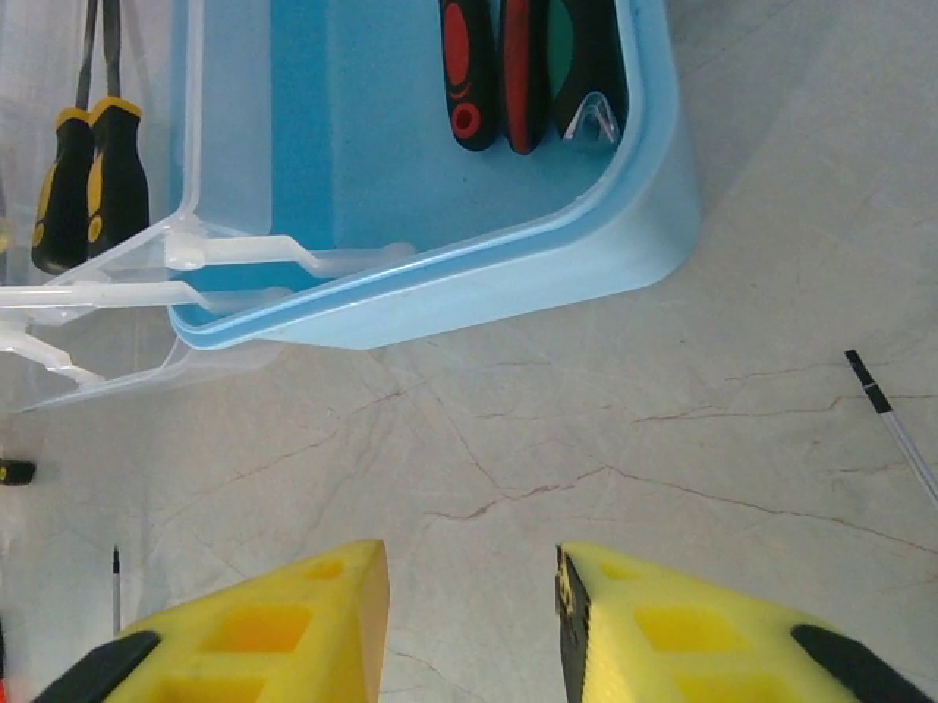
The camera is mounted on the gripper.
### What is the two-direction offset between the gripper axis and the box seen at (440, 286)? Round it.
Left: 0.01 m, then up: 0.03 m.

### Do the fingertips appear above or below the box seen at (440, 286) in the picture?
Below.

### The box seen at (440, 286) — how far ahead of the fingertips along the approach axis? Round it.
Approx. 0.05 m.

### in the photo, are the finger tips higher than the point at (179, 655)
Yes.

